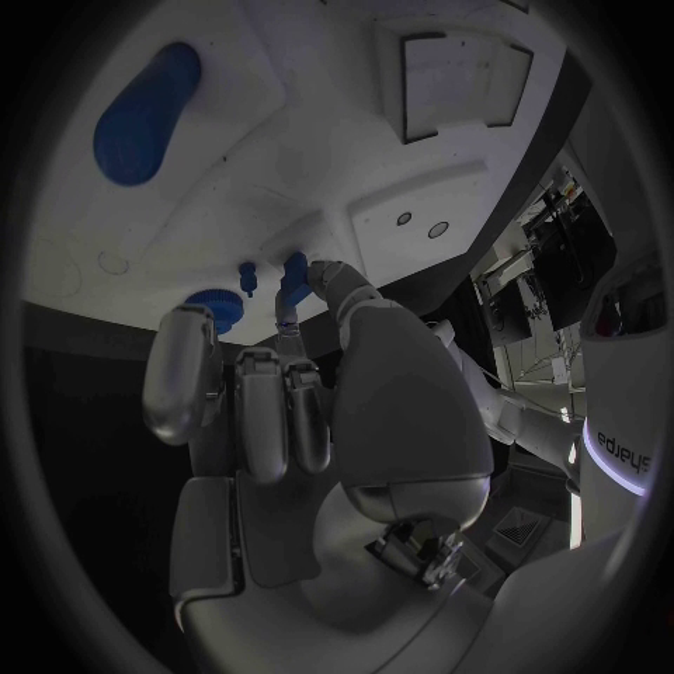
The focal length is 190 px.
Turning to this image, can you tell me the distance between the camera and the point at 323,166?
0.287ft

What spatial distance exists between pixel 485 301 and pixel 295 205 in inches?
66.77

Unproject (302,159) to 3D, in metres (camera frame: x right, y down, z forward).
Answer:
(-0.015, -0.073, 0.080)

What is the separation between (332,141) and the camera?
0.246 ft

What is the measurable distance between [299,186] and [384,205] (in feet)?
0.191

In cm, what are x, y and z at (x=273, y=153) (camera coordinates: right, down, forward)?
(-2.9, -7.1, 7.2)

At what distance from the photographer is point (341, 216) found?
0.416 feet

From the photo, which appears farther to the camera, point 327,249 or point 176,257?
point 327,249

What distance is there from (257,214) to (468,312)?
1648 millimetres

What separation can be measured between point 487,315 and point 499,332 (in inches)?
5.66

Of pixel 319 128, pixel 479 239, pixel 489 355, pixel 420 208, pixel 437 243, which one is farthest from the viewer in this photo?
pixel 489 355

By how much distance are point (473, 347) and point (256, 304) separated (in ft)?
5.166

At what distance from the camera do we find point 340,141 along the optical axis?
0.076m

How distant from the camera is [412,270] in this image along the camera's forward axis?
239mm

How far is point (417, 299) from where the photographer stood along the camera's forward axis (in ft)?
1.354

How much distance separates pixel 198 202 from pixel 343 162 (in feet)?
0.268

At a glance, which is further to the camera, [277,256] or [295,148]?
[277,256]

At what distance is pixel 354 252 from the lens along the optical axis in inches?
6.75

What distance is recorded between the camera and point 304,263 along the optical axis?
13.5cm

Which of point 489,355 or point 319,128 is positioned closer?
point 319,128

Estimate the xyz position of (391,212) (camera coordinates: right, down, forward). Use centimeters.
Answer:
(4.3, -7.3, 12.3)

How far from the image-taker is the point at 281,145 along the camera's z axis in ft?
0.230

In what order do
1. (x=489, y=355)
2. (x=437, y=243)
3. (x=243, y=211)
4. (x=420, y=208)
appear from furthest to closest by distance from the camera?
(x=489, y=355)
(x=437, y=243)
(x=420, y=208)
(x=243, y=211)
